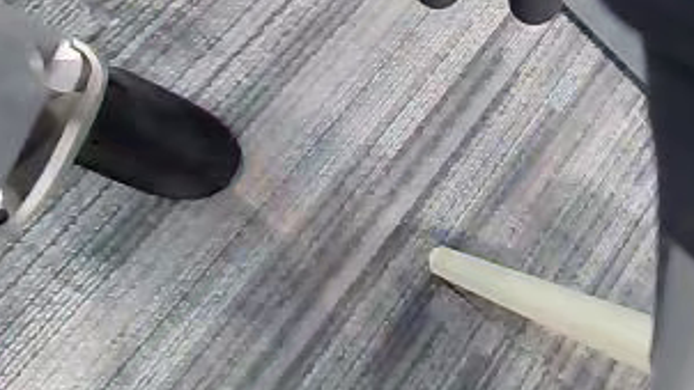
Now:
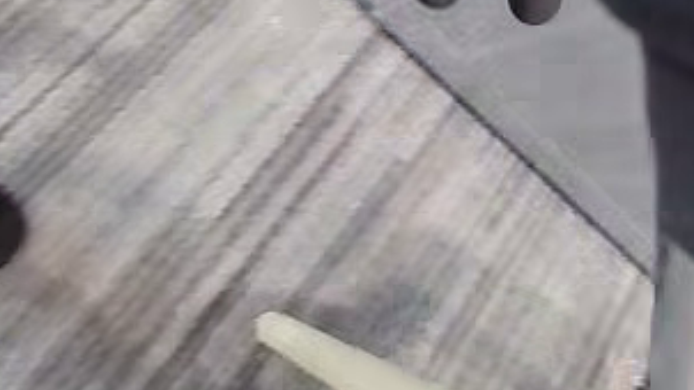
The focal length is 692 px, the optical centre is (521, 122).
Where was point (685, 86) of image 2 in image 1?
on the gripper
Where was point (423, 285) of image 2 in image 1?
[576, 233]
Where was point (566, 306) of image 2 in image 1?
out of view
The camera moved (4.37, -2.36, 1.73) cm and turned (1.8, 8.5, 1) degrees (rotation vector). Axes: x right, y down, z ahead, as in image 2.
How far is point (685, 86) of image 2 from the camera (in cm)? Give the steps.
Match in image 1: it moves with the camera, so can't triangulate
Estimated depth ≈ 5.9 cm
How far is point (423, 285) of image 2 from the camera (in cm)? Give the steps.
Match in image 1: (576, 233)
Lens distortion: small
With the camera's turn undone = (576, 233) rotated by (-1.8, -8.5, -1) degrees = (475, 255)
Shift in x = 475 - 423 = 52 px
Pixels from centre = 475 - 521 = -46 px
Depth = (focal length · move right - pixels from centre · move ahead) / shift = (692 · 4.37 - (-46) · 1.73) / 52 = (3024.04 - (-79.58)) / 52 = 3103.62 / 52 = 59.7 cm
